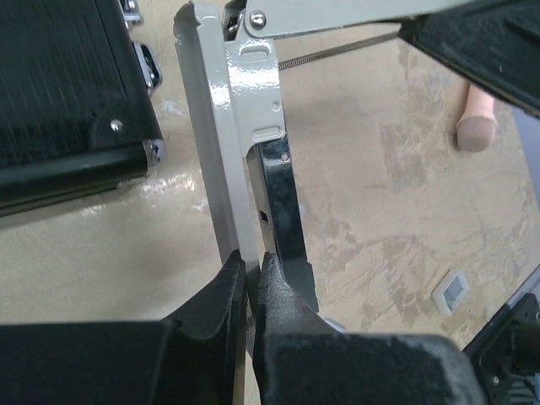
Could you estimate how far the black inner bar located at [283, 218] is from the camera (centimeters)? 13.5 centimeters
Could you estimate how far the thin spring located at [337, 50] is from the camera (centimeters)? 35.1 centimeters
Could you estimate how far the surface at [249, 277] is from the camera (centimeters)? 10.9 centimeters
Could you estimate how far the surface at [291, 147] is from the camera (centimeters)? 30.0 centimeters
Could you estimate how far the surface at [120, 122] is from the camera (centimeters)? 16.3 centimeters
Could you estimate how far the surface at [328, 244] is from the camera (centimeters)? 31.0 centimeters
